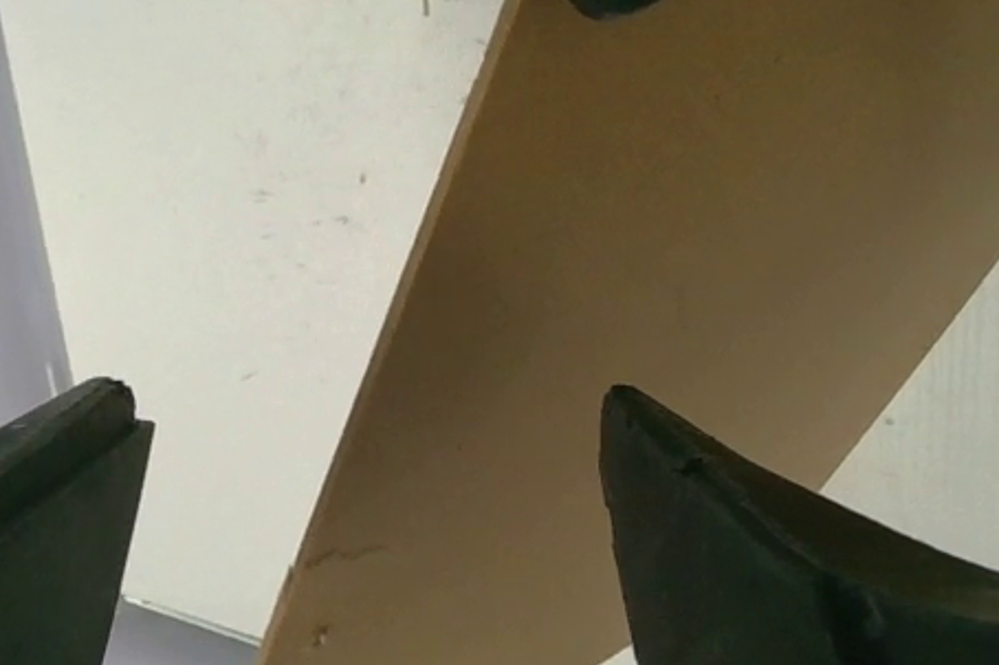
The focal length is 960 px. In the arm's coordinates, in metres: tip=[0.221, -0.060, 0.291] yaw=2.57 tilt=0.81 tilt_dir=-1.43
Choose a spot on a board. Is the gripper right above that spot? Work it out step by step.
Board: at (703, 260)
Spot straight below the gripper: (364, 402)
Error right in the image ≈ 0.032 m
Error up in the image ≈ 0.015 m
Image right, in the arm's axes = (cos(yaw), sin(yaw)) = (cos(2.57), sin(2.57)) = (-0.841, 0.541)
Image up, in the arm's axes = (-sin(yaw), cos(yaw)) = (-0.541, -0.841)
Move = error right × image right + error up × image up = 0.032 × (-0.841, 0.541) + 0.015 × (-0.541, -0.841) = (-0.035, 0.005) m
Goal = tip + move = (0.221, -0.060) + (-0.035, 0.005) = (0.186, -0.055) m
Length of the move = √((-0.035)² + 0.005²) = 0.035 m
Lined up (within 0.02 m)? 0.035 ≥ 0.02, so no
